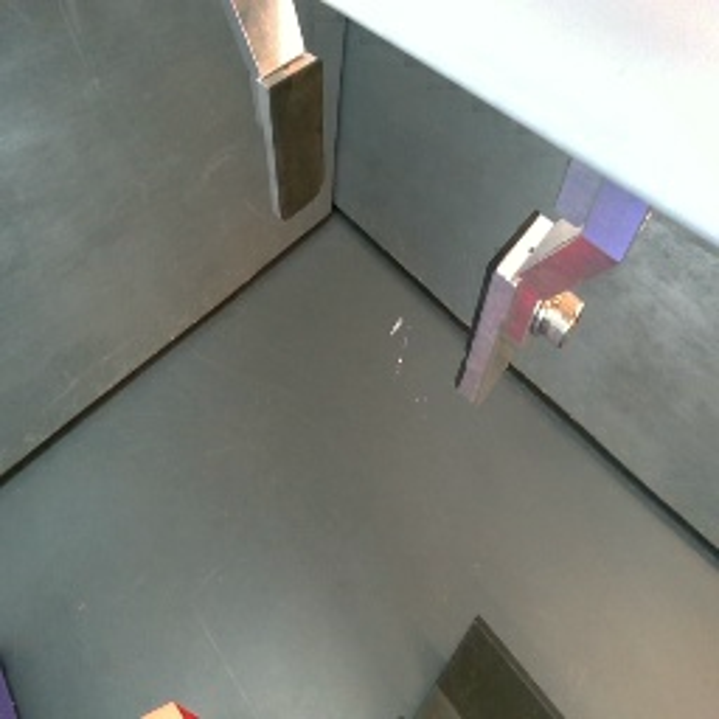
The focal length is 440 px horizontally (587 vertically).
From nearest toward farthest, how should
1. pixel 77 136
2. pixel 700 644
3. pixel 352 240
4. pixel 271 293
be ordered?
pixel 700 644, pixel 77 136, pixel 271 293, pixel 352 240

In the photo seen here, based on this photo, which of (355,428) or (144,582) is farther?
(355,428)

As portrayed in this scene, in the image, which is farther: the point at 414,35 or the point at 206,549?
the point at 206,549

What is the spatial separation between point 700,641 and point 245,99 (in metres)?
0.440

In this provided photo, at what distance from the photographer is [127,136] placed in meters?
0.333

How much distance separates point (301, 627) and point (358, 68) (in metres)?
0.347

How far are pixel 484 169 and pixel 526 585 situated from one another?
0.231m

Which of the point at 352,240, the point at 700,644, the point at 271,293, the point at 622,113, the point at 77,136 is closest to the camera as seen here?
the point at 622,113

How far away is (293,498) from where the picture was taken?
303 millimetres

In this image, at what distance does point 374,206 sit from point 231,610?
0.282 meters

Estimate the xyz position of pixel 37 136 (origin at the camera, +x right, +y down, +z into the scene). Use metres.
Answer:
(-0.218, -0.119, 0.304)

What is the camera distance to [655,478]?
299mm

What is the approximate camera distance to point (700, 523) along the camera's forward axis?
0.286m

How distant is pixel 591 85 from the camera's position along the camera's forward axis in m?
0.064

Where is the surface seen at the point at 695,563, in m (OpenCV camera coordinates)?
(0.224, 0.098, 0.284)

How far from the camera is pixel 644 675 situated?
0.254 m

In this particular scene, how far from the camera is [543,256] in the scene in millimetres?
101

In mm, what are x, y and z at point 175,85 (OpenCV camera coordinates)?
(-141, -167, 350)

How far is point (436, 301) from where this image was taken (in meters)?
0.388

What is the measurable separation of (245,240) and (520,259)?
1.037 feet

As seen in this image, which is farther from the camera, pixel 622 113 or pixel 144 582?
pixel 144 582

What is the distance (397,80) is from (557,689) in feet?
1.158

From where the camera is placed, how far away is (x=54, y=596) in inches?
10.67
